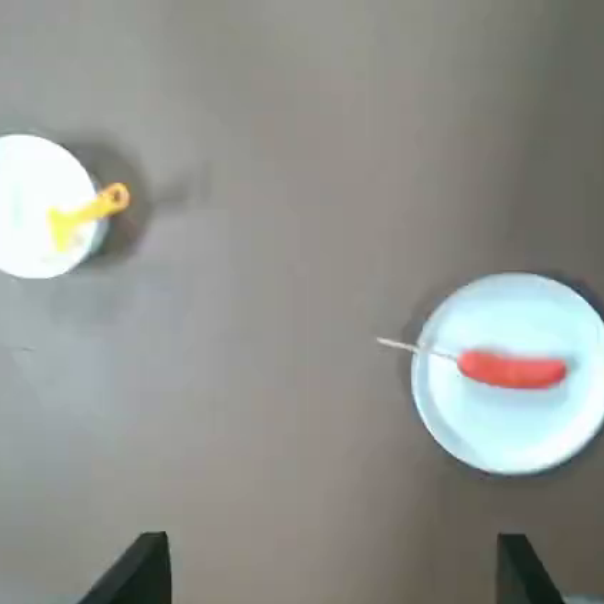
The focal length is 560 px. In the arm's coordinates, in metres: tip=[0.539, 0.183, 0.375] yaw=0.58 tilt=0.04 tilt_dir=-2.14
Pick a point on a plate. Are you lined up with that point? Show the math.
Plate: at (516, 434)
Where the gripper would land: (373, 351)
Gap right in the picture ≈ 0.135 m
Gap up in the picture ≈ -0.080 m
Picture right, in the arm's axes = (cos(yaw), sin(yaw)) = (cos(0.58), sin(0.58)) = (0.836, 0.548)
Picture up, in the arm's axes = (-sin(yaw), cos(yaw)) = (-0.548, 0.836)
Move = gap right × picture right + gap up × picture up = 0.135 × (0.836, 0.548) + (-0.080) × (-0.548, 0.836) = (0.157, 0.007) m
New position = tip + move = (0.539, 0.183) + (0.157, 0.007) = (0.696, 0.190) m
Length of the move = √(0.157² + 0.007²) = 0.157 m
Lined up (within 0.02 m)? 0.157 ≥ 0.02, so no
